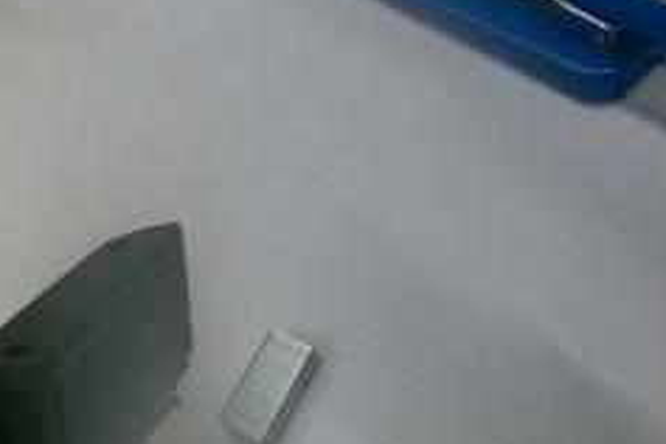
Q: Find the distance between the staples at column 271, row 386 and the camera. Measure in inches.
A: Close to 5.6 in.
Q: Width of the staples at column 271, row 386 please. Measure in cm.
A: Maybe 1.4 cm.
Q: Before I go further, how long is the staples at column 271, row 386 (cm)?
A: Estimated 2.5 cm.
